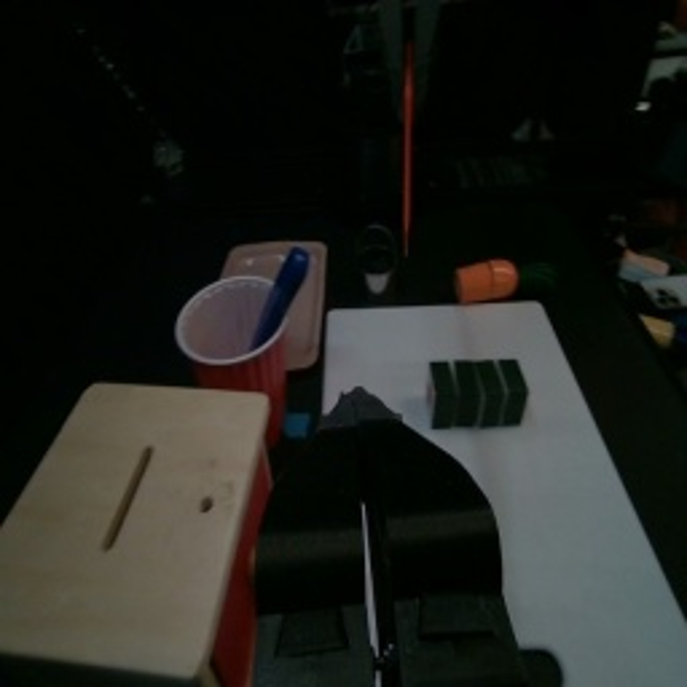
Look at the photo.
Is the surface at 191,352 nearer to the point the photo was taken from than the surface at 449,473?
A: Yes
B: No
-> B
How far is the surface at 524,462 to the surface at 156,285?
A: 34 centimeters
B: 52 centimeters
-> B
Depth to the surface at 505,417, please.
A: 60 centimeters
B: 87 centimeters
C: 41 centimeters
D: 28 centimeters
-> C
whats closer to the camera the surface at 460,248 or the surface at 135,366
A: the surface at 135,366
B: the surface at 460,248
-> A
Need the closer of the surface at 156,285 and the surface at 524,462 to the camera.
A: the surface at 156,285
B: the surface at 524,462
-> B
